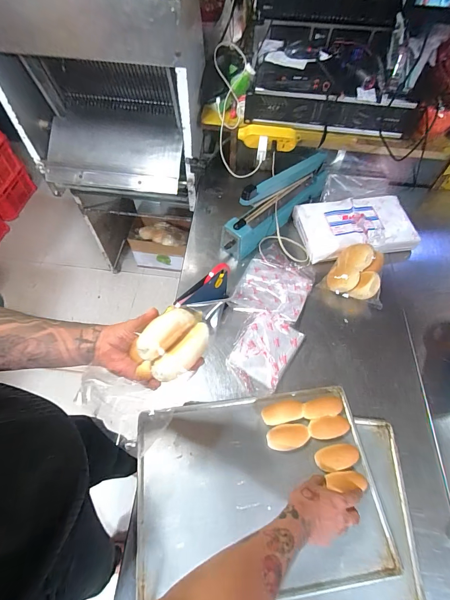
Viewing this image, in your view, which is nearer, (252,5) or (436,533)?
(436,533)

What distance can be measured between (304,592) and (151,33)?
1.147 m

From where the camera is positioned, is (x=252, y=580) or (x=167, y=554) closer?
(x=252, y=580)

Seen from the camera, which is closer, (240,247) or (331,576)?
(331,576)

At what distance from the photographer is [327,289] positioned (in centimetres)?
81.0

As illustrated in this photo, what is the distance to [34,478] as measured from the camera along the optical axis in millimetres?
312

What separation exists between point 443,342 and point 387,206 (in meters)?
0.407

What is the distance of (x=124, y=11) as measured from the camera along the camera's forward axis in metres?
0.671

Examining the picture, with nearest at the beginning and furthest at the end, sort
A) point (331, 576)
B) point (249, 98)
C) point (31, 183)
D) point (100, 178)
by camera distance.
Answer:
point (331, 576) < point (249, 98) < point (100, 178) < point (31, 183)

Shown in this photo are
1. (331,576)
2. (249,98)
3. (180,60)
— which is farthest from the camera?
(249,98)

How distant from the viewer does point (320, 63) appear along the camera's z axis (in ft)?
2.547

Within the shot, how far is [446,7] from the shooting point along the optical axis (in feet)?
1.784

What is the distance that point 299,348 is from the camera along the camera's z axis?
2.414 ft

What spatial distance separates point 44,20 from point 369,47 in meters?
0.800

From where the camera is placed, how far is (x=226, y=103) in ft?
2.957

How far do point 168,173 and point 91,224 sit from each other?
1.914 feet

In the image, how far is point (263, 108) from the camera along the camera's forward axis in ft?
2.739

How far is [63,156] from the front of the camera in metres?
1.042

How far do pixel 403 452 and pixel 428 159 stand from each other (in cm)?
82.5

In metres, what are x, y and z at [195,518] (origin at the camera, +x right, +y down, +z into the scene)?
(-0.055, 0.399, 0.558)

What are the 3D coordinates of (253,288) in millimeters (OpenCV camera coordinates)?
(76, -30, 806)

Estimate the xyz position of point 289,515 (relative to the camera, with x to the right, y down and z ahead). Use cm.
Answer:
(9.3, 31.0, 44.0)

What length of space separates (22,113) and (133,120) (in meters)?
0.367
